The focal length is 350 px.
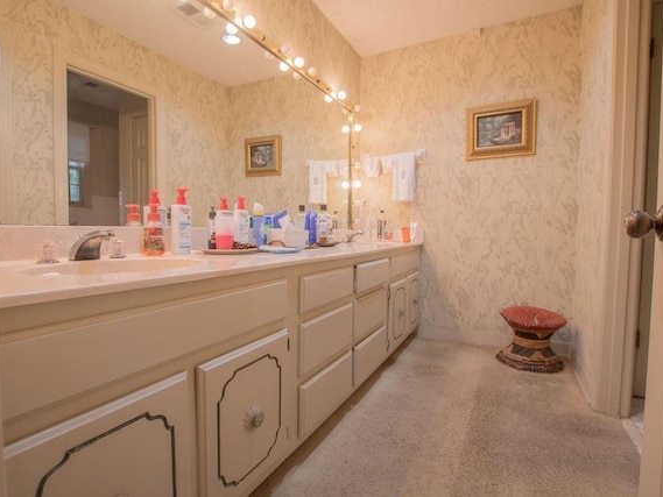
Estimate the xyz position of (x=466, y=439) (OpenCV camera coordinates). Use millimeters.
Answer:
(522, 737, 1336)

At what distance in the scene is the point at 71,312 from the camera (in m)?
0.54

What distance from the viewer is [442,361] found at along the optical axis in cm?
215

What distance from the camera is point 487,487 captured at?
1089 mm

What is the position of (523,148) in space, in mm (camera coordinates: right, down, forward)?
(1269, -661, 2284)

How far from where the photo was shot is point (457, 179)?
8.10ft

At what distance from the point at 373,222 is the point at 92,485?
2.32m

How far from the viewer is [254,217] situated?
1.59 m

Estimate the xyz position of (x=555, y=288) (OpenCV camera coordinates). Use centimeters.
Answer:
(147, 26, 227)

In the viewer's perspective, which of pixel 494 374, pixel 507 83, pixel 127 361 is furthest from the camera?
pixel 507 83

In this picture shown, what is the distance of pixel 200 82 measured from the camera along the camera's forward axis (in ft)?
4.63

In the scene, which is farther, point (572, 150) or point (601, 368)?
point (572, 150)

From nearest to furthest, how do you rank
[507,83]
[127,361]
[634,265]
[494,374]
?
[127,361]
[634,265]
[494,374]
[507,83]

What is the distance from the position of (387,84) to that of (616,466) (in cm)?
257

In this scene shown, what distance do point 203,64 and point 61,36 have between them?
0.51 m

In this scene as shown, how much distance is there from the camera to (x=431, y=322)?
103 inches

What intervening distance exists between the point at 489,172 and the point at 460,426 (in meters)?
1.68

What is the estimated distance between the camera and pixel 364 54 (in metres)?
2.72

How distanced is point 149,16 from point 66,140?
548 millimetres

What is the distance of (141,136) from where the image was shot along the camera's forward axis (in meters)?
1.22

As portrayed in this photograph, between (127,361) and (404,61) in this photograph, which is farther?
(404,61)

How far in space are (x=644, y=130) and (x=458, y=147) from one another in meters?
1.14
